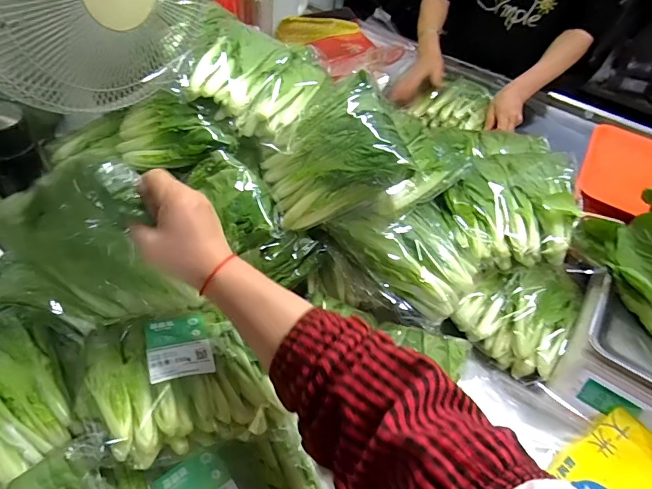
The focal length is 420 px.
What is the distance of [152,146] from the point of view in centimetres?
54.5

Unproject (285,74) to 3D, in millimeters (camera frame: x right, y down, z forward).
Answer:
(-58, -238, 586)

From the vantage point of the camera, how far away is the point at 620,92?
2.222 m

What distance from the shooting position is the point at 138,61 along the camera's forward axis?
633 mm

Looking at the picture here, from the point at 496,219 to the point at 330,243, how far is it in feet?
0.747

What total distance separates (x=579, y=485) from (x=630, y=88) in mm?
2336

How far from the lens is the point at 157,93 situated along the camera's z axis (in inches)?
22.63

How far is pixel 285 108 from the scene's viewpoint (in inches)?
22.41

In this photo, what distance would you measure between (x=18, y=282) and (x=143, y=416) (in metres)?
0.238

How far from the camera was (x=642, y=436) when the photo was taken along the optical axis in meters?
0.489

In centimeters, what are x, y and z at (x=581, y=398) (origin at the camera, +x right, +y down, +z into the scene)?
(29.9, 18.1, 51.8)

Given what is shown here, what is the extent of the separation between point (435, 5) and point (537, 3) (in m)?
0.213

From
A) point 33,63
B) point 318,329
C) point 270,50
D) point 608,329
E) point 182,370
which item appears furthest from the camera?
point 270,50

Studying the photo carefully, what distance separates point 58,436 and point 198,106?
0.414 meters

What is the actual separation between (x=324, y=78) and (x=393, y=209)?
235 millimetres

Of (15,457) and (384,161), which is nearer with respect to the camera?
(15,457)

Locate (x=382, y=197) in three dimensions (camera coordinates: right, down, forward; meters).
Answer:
(0.069, -0.060, 0.535)

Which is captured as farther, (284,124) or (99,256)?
(284,124)

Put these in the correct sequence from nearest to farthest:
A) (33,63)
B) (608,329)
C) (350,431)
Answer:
(350,431), (33,63), (608,329)

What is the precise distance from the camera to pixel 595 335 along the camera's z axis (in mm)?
536

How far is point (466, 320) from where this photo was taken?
0.575 metres

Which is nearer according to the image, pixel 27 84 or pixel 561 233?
pixel 27 84

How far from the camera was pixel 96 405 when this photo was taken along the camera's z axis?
359 mm
